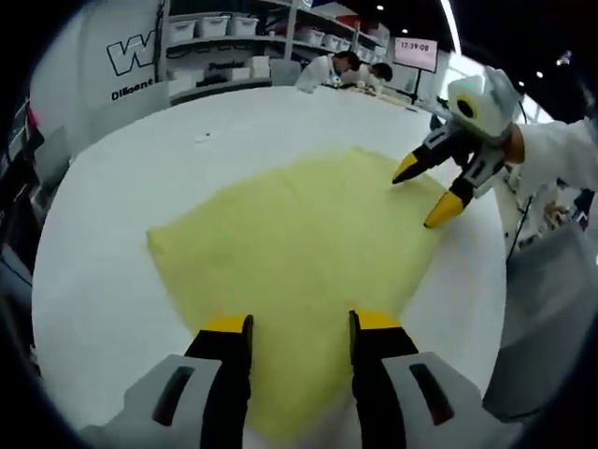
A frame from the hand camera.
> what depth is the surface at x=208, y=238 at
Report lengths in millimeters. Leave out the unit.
171
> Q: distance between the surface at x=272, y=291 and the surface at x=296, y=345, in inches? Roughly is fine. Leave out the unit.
2
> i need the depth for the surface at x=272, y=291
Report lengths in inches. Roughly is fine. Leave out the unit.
6
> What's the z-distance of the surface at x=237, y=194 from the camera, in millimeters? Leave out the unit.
220
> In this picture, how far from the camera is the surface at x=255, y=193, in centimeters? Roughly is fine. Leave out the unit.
22
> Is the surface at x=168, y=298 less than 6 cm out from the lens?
No
